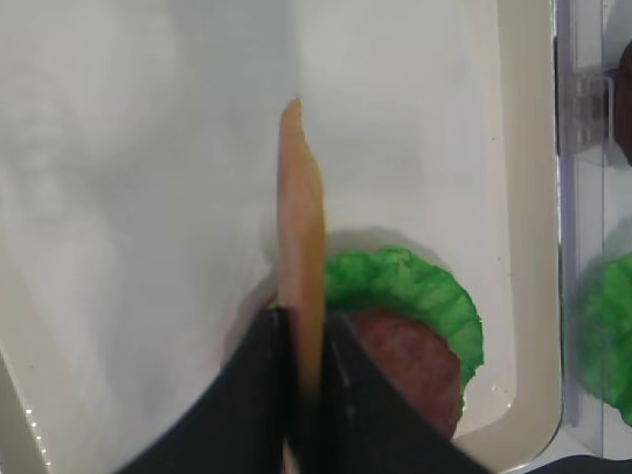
For this image, is the point at x=240, y=243 less than 18 cm away from the camera?
no
From the camera's point of view, is the point at x=528, y=341 or the point at x=355, y=148 farther away?
the point at x=528, y=341
From this vantage point, how far off is the point at x=563, y=199? No need to be exact.
28 cm
How far off is the point at x=7, y=139 from whoever took this picture? No need to be exact.
20 cm
Estimate the true distance between the point at x=338, y=102 and the point at x=563, y=199. No need to be exact.
12 cm
